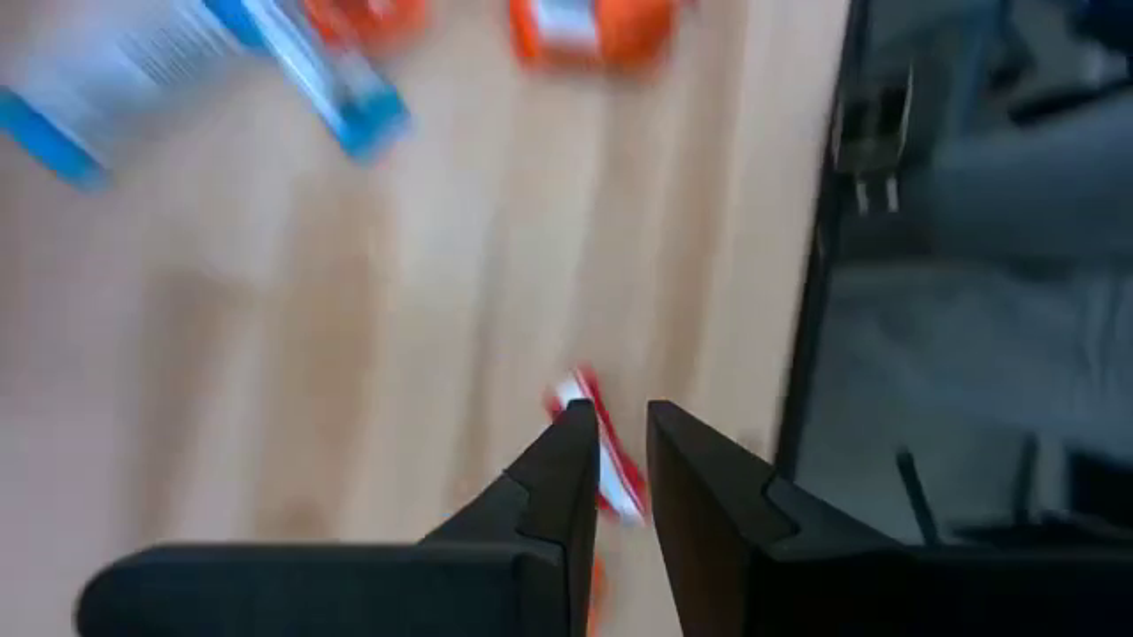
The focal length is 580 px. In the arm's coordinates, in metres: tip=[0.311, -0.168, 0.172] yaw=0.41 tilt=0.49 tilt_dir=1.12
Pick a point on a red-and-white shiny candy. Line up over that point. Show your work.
Red-and-white shiny candy: pixel (624, 503)
Where the gripper would land: (454, 353)
Gap right in the picture ≈ 0.082 m
Gap up in the picture ≈ -0.078 m
Picture right, in the arm's axes = (cos(yaw), sin(yaw)) = (cos(0.41), sin(0.41)) = (0.917, 0.399)
Picture up, in the arm's axes = (-sin(yaw), cos(yaw)) = (-0.399, 0.917)
Move = gap right × picture right + gap up × picture up = 0.082 × (0.917, 0.399) + (-0.078) × (-0.399, 0.917) = (0.106, -0.039) m
New position = tip + move = (0.311, -0.168) + (0.106, -0.039) = (0.417, -0.207) m
Distance to move = √(0.106² + (-0.039)²) = 0.113 m
Lined up before moving (within 0.02 m)? 0.113 ≥ 0.02, so no
